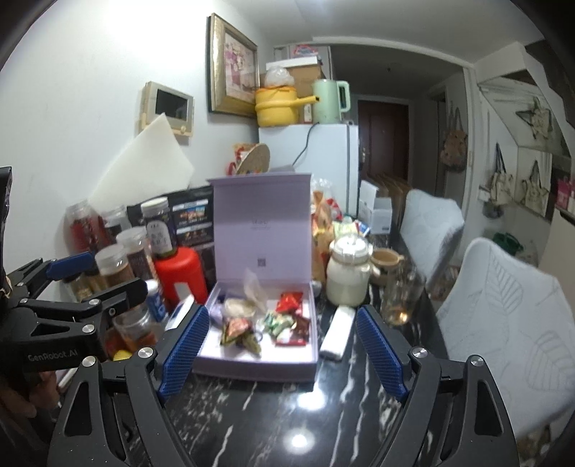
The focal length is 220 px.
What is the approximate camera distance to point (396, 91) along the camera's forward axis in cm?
240.9

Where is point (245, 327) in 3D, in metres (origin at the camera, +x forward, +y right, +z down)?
(0.370, -0.065, 0.146)

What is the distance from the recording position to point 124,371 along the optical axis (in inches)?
2.40

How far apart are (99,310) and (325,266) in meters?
0.45

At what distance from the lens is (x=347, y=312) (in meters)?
0.44

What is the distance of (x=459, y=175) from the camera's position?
154.9 cm

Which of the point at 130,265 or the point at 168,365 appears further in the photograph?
the point at 130,265

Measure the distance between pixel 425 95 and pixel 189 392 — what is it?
3691 millimetres

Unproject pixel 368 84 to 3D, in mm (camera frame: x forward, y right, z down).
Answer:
(2435, 1249, -2348)

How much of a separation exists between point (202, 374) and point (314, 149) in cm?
102.7

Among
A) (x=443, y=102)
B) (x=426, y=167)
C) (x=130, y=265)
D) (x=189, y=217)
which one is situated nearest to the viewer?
(x=130, y=265)

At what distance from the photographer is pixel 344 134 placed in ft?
3.11

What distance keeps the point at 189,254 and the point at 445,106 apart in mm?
3272

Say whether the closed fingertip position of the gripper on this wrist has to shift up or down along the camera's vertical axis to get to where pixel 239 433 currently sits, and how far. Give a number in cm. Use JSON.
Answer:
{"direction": "down", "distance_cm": 24.0}

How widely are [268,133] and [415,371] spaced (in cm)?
116.0

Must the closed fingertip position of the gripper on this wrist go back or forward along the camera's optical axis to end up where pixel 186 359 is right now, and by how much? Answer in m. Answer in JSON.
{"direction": "back", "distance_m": 0.042}

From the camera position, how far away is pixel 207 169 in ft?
2.67

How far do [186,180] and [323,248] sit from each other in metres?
0.49

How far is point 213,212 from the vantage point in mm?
496

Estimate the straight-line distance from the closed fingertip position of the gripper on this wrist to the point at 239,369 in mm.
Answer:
257

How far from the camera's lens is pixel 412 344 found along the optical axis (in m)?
0.36

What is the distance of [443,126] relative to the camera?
6.682 feet

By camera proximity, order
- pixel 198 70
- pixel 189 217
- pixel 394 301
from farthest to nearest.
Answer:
1. pixel 198 70
2. pixel 189 217
3. pixel 394 301

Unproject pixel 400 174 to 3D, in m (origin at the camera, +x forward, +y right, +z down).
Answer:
(3.359, 2.076, -1.242)

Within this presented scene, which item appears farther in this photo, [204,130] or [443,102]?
[443,102]

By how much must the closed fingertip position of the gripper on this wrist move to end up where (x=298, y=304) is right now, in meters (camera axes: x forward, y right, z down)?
(0.353, 0.034, 0.095)

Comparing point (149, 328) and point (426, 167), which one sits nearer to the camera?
point (149, 328)
